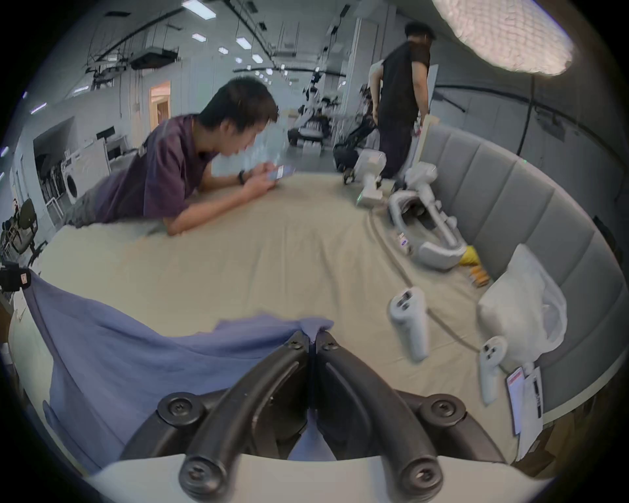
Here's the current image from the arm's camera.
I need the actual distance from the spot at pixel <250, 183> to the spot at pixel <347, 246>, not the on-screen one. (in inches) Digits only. 14.4
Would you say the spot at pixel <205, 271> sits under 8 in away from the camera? No.
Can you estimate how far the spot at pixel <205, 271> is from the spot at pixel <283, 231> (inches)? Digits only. 8.2
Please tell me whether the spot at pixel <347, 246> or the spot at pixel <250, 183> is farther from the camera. spot at pixel <250, 183>
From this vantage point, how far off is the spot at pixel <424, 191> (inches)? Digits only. 24.0
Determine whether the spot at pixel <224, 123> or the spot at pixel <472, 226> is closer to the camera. spot at pixel <224, 123>
